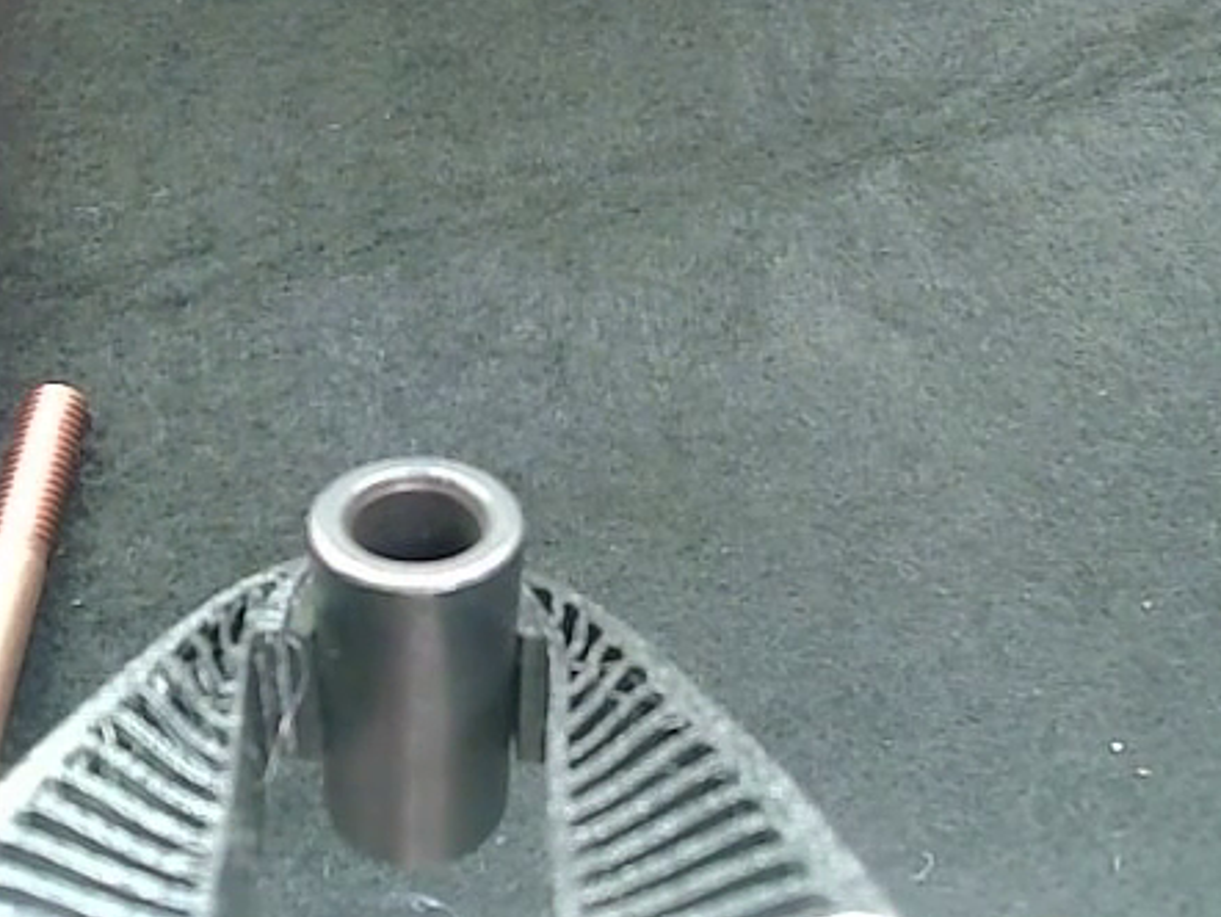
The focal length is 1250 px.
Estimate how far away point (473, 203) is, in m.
0.221
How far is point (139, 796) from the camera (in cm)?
9.4
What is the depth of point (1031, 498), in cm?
18.2
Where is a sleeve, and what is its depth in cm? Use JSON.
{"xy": [407, 697], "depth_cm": 11.3}
